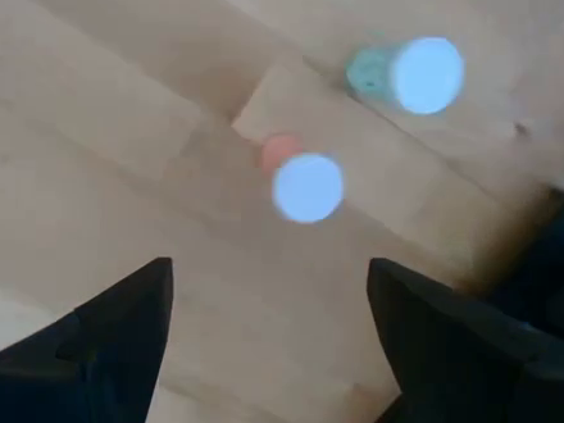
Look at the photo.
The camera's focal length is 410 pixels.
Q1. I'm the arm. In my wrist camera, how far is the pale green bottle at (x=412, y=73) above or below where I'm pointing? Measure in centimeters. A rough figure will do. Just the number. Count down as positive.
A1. -5

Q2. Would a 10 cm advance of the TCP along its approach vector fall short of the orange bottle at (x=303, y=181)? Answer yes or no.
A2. no

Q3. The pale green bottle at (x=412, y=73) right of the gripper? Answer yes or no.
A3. yes

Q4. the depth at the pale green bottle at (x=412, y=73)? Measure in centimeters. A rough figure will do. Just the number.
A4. 14

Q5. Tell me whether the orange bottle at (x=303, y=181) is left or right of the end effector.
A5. right

